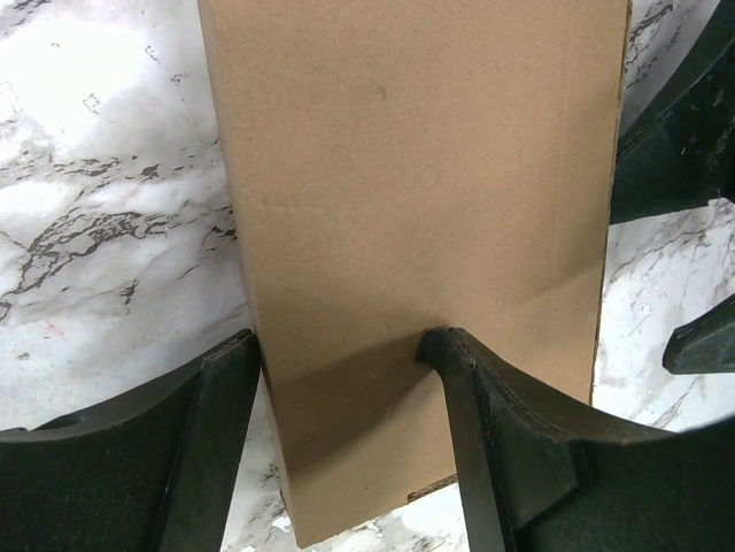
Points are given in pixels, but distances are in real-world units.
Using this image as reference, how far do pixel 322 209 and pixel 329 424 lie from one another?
0.07 m

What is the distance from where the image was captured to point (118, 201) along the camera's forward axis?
12.6 cm

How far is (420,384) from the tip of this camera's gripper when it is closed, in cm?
2.8

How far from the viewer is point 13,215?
0.12m

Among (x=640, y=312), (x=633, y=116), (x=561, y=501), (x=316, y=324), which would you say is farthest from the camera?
(x=640, y=312)

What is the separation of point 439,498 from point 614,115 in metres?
0.18

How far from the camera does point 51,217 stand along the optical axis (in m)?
0.12

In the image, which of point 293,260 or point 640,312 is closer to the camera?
point 293,260

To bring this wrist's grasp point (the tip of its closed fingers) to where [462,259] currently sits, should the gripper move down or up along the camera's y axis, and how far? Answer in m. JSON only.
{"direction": "up", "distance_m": 0.026}

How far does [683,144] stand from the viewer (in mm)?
175

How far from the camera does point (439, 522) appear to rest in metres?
0.22

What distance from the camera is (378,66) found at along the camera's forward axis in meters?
0.11

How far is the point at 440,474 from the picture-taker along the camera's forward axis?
16.5 cm

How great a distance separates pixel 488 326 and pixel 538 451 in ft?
0.29

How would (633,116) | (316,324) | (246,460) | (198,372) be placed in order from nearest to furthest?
(198,372), (316,324), (246,460), (633,116)

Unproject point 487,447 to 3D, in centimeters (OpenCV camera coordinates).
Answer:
(2.5, 3.5, 9.5)

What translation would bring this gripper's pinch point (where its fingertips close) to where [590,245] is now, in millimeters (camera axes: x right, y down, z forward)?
(89, -32, 17)

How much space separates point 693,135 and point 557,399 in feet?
0.48

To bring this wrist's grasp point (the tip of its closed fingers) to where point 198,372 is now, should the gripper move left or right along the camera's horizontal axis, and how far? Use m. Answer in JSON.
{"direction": "left", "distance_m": 0.032}

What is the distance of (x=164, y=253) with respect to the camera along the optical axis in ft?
0.44

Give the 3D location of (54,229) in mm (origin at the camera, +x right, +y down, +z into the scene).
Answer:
(-86, -14, 121)

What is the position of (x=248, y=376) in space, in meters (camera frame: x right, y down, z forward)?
(-0.036, 0.028, 0.133)

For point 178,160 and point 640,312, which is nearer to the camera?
point 178,160

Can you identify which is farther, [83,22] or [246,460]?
[246,460]

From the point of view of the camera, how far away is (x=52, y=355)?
0.424 feet

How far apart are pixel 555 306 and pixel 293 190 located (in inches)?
4.24

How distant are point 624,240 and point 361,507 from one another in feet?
0.58
